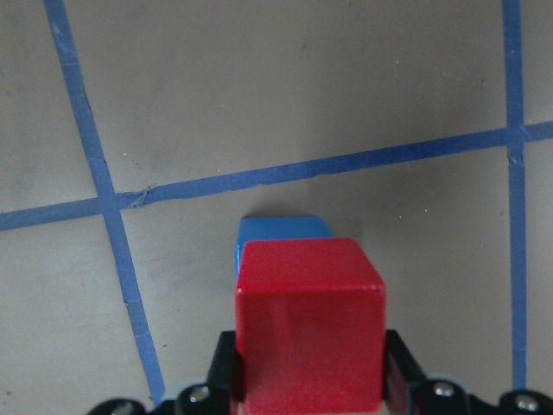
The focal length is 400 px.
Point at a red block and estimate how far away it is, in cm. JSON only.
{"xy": [312, 294], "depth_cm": 13.4}
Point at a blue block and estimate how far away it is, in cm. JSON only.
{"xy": [289, 226], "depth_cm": 21.7}
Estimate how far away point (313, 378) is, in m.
0.139
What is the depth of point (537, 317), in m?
0.257
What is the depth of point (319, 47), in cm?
21.4
